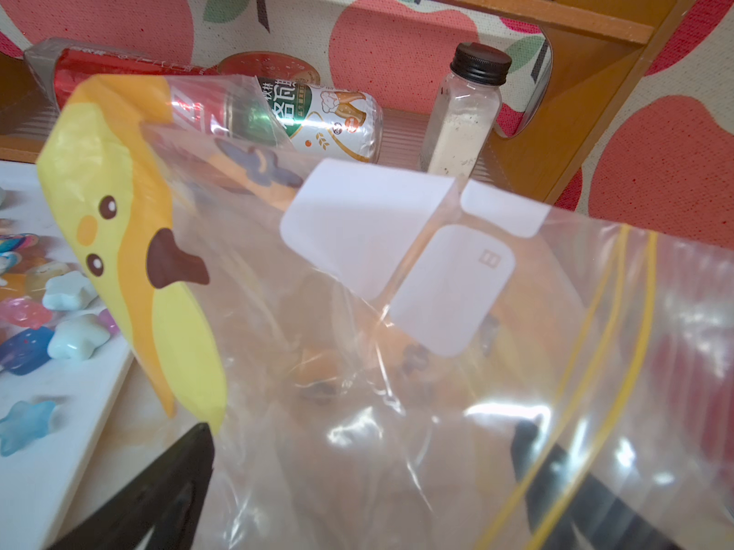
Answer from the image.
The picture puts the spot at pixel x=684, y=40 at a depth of 0.281 m.
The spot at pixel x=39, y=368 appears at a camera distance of 0.152 m.
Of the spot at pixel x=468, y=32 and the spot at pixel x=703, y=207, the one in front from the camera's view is the spot at pixel x=703, y=207.
